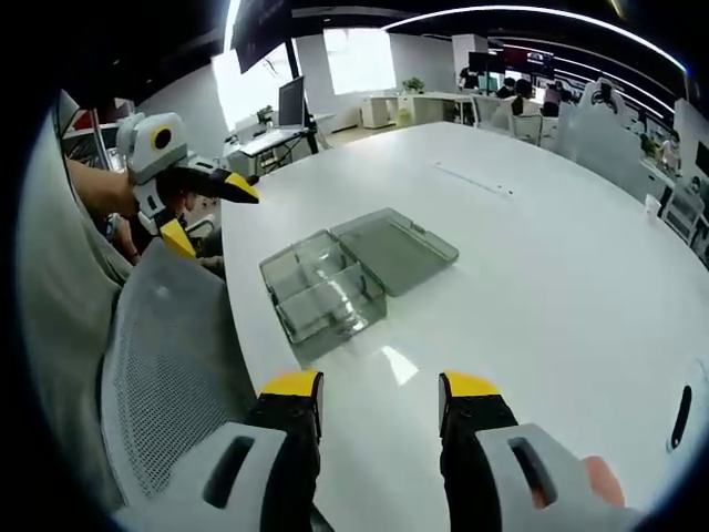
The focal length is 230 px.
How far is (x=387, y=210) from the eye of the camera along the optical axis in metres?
0.397

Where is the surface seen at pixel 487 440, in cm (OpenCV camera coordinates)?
(3.4, 5.0, 4.9)

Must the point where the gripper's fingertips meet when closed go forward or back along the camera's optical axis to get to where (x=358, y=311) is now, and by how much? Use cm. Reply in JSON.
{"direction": "forward", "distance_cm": 11.0}

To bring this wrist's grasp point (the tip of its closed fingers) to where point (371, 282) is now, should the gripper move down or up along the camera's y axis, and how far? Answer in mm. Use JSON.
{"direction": "up", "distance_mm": 40}

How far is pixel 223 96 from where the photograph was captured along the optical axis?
2.695 meters

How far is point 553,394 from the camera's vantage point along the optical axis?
0.167 meters

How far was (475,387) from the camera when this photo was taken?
0.268ft

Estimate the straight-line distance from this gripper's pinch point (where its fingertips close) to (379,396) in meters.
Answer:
0.111

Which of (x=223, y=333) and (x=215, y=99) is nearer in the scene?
(x=223, y=333)

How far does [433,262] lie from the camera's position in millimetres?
315

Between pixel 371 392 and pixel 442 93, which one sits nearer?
pixel 371 392

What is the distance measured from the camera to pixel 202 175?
0.648ft

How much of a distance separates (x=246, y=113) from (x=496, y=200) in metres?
4.641

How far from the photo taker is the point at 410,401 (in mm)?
203

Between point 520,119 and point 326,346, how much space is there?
92.83 inches

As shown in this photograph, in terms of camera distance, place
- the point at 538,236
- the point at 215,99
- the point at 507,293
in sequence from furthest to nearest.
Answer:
the point at 215,99 > the point at 538,236 > the point at 507,293

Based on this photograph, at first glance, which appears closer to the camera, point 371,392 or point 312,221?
point 371,392

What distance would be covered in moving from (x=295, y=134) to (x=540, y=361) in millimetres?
1028

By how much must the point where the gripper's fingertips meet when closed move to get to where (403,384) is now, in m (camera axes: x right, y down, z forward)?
(0.021, 0.062, 0.090)

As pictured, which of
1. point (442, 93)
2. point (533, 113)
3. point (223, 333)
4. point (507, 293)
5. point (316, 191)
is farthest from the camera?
point (442, 93)

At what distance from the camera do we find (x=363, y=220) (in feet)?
1.252

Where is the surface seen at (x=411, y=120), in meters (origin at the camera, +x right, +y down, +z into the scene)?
(0.712, -2.712, 3.581)

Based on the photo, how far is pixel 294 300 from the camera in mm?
252

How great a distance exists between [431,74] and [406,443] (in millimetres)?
6663

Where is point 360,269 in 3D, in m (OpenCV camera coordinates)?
(-0.014, 0.000, 0.284)

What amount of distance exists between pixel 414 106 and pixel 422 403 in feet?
14.463

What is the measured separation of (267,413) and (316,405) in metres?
0.020
